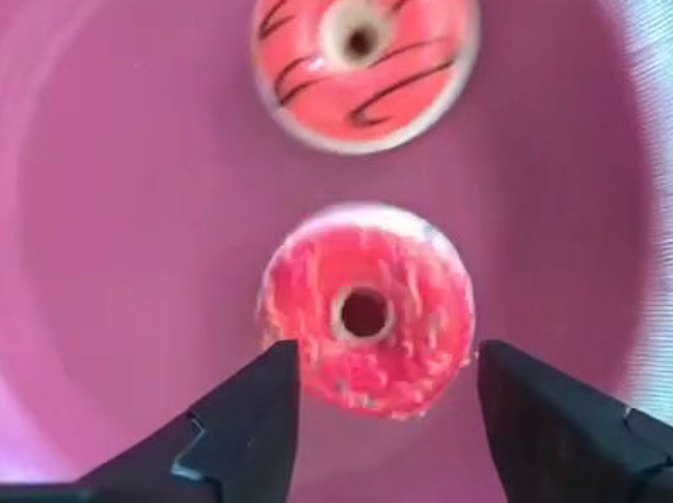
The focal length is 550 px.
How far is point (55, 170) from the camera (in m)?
0.155
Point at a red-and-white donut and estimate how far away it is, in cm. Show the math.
Pixel: (363, 36)
Edge pixels: (255, 64), (472, 64)
Apparent size = 472 − 255 = 217 px
Real size ≈ 4.6 cm
Depth = focal length × real size / apparent size = 550 × 4.6 / 217 = 11.7 cm
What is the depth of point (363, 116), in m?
0.116
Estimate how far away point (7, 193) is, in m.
0.159
